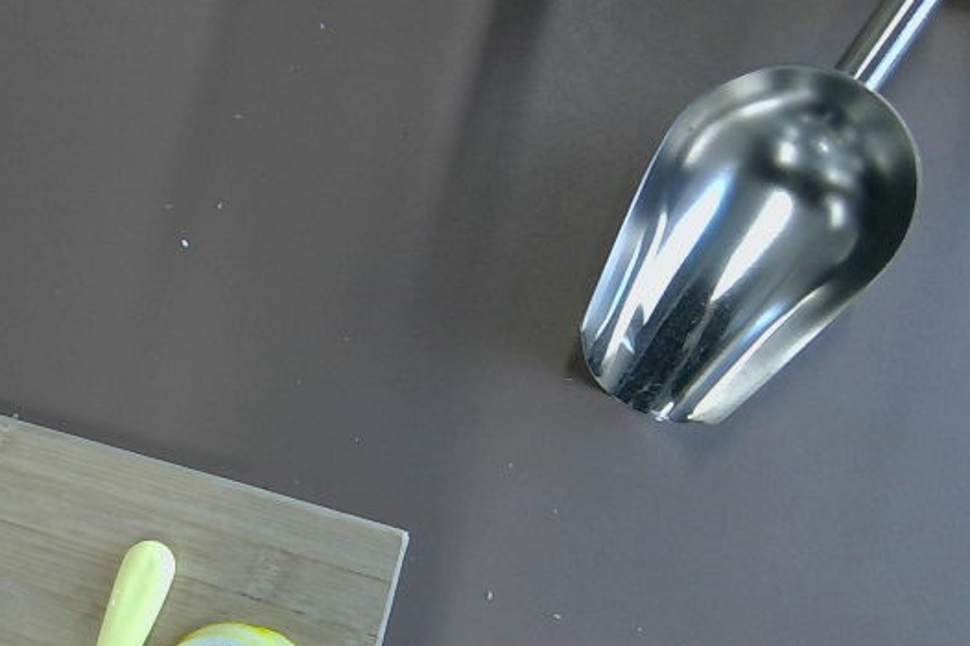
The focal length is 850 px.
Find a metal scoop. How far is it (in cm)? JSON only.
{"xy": [775, 202], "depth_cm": 34.0}
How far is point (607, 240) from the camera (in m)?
0.372
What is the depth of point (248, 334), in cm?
38.4
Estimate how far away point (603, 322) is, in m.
0.349
